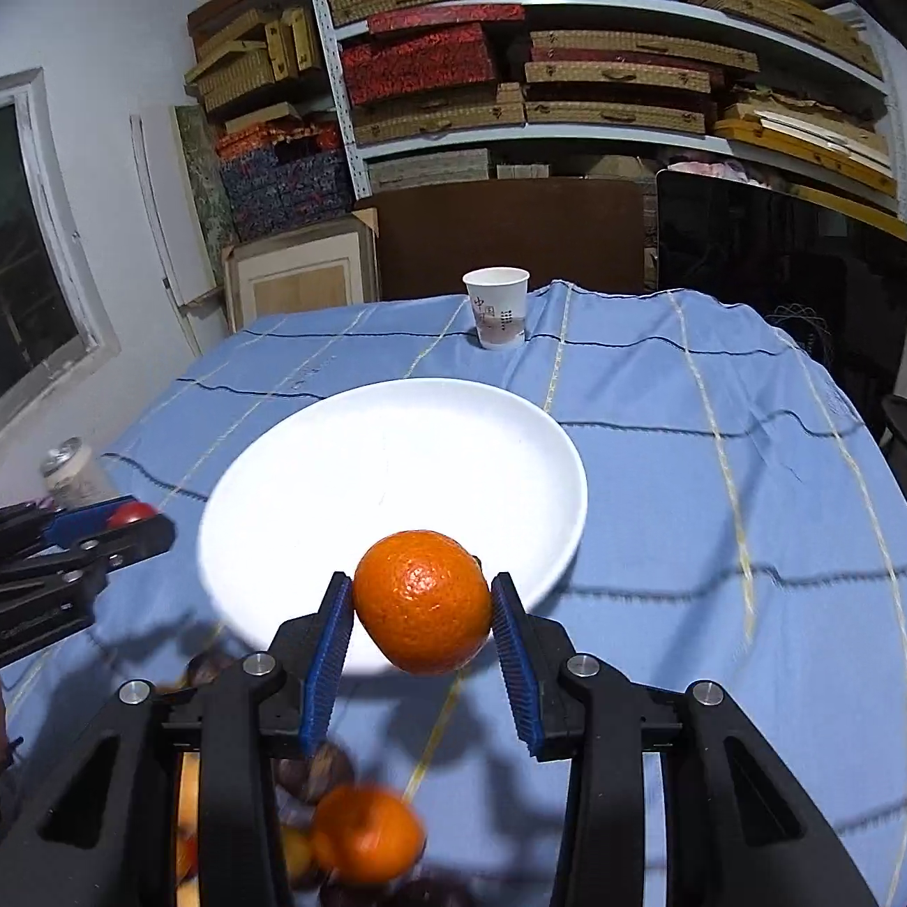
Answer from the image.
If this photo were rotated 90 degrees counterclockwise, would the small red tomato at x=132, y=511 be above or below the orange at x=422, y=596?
below

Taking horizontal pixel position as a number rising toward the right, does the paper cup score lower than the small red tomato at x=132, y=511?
no

